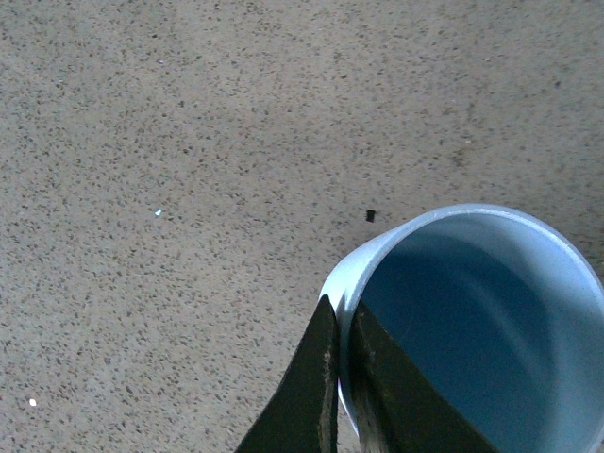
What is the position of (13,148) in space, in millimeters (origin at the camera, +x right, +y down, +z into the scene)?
(-191, -56, 247)

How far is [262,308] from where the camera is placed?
225mm

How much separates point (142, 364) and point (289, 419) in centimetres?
19.6

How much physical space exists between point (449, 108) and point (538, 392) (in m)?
0.175

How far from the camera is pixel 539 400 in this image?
11.2 centimetres

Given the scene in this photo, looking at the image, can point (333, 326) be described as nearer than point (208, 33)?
Yes

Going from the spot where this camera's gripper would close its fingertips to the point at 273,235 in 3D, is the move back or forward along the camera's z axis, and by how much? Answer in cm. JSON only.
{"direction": "forward", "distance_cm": 12.9}

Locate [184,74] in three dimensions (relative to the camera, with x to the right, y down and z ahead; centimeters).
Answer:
(-7.7, -10.4, 24.7)

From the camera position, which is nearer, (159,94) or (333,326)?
(333,326)

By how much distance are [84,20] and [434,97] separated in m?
0.242

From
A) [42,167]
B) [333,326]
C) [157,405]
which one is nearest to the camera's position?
[333,326]

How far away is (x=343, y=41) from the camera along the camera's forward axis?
24.3 centimetres

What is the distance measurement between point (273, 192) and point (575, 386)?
173mm

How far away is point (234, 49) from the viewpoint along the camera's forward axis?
0.812 ft

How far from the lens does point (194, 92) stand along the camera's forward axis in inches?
9.65

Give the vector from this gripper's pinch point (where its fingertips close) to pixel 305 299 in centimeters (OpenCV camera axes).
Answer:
(-0.7, 1.9, 12.3)

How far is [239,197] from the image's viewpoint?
23.4 centimetres

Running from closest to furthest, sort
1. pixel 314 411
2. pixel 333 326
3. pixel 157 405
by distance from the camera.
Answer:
pixel 314 411 → pixel 333 326 → pixel 157 405

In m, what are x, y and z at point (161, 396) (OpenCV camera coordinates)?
(-0.083, 0.098, 0.223)

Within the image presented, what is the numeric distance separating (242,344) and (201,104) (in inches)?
6.07

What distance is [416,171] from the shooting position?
0.230 meters

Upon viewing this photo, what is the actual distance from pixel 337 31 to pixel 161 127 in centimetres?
13.0

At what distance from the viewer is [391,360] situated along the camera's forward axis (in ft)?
0.244

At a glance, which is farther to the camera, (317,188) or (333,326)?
(317,188)

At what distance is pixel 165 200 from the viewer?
9.31 inches

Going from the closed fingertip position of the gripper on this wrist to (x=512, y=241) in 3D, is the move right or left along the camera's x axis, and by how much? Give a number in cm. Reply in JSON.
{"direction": "right", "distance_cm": 5.3}

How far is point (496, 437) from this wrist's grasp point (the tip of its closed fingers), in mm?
66
